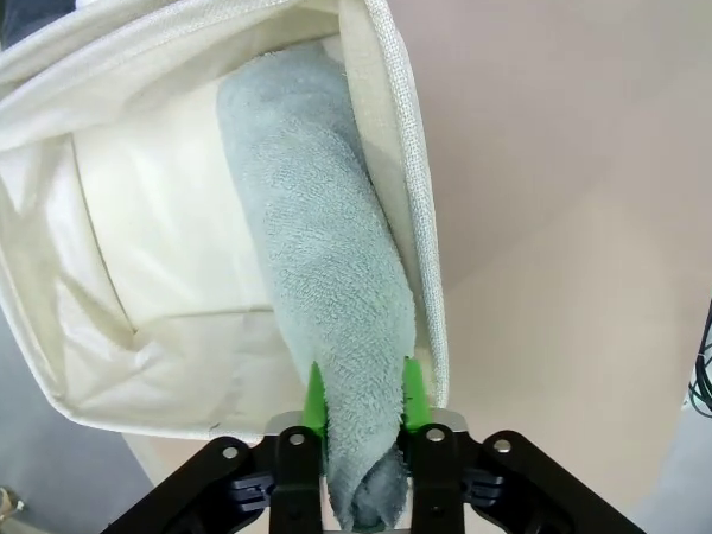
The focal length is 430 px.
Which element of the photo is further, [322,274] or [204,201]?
[204,201]

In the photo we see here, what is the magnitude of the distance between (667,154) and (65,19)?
396 millimetres

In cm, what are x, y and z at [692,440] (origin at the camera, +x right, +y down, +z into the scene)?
(114.4, 58.3, 104.5)

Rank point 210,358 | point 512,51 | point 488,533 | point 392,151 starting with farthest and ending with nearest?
point 488,533, point 210,358, point 512,51, point 392,151

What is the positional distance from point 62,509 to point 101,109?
11.272ft

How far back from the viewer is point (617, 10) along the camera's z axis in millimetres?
229

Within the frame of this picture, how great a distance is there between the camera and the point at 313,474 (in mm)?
92

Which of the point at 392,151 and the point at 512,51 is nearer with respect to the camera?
the point at 392,151

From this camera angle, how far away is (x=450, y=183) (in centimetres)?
29.1

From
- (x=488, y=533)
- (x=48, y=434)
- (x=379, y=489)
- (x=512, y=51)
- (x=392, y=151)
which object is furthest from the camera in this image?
(x=48, y=434)

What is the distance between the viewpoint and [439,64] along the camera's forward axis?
0.854ft

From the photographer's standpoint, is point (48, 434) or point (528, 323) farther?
point (48, 434)

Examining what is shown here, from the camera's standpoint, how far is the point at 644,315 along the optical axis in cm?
31.9

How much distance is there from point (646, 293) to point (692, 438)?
4.168ft

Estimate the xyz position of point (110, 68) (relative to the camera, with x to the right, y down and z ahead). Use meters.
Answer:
(-0.117, -0.096, 0.167)

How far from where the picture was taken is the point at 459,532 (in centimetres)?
7.4

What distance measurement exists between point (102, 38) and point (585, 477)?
57.1 centimetres

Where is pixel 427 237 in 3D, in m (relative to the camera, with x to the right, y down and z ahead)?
(0.028, -0.011, 0.165)

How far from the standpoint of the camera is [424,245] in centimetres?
16.6

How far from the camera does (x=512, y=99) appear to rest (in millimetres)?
265

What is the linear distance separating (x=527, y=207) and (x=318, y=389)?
0.752 ft

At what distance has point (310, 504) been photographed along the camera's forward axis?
8.3 centimetres

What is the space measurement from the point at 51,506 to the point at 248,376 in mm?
3454
